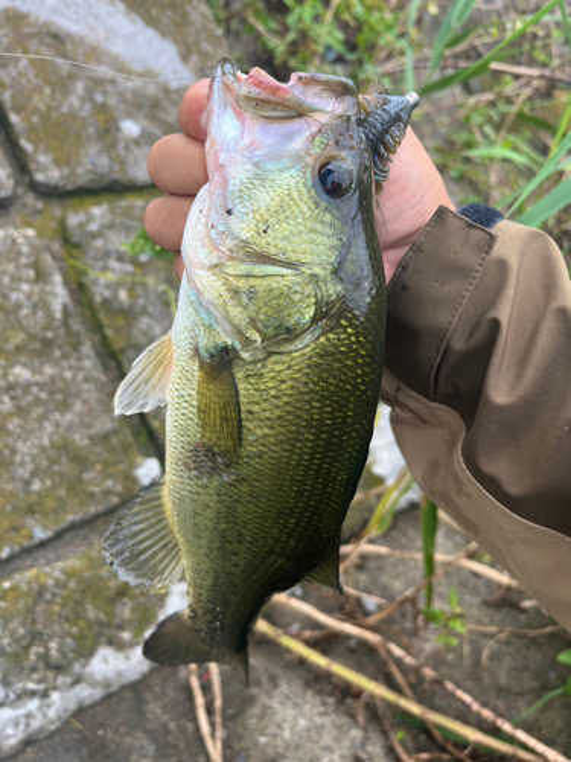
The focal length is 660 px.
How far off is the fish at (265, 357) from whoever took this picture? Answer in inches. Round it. Depth: 13 in.
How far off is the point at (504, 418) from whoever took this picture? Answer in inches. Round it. Depth: 14 in.
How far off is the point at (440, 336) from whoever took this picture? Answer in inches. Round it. Depth: 15 in.
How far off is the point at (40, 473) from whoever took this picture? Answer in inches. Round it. Depth: 18 in.
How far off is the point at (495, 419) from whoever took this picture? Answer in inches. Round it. Depth: 14 in.
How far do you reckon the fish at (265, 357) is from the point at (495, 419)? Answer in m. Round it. They're about 0.13 m apart.
